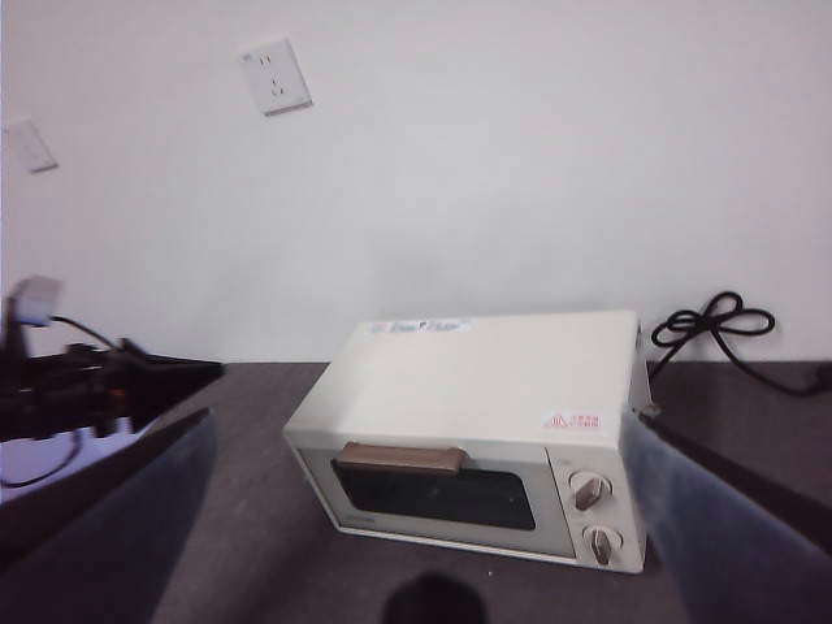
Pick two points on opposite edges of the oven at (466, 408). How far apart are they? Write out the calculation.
Physical span ≈ 26.5 cm
Edges: (463, 547), (469, 317)
Span in pixels = sqrt((469 - 463)^2 + (547 - 317)^2) = 230 px
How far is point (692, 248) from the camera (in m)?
0.769
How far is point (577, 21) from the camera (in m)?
0.667
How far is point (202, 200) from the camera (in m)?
1.007
